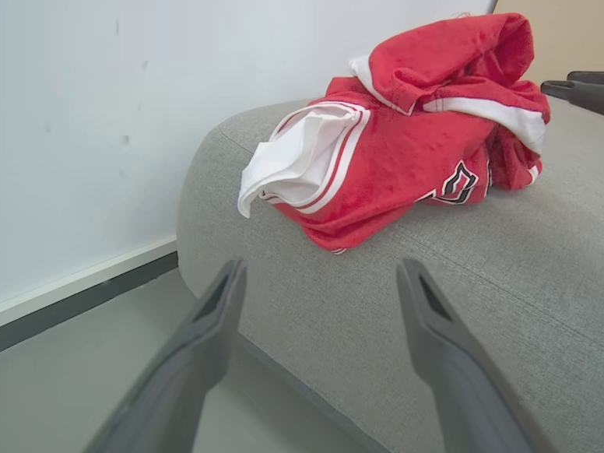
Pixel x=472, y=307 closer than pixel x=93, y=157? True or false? true
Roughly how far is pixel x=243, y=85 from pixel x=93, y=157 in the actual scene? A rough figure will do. 10 inches
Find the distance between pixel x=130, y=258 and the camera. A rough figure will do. 23 inches
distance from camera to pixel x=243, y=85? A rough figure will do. 24 inches
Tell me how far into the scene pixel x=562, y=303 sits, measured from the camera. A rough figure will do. 11 inches
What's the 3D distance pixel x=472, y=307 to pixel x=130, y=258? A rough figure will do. 19 inches
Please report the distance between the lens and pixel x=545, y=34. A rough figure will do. 48 inches
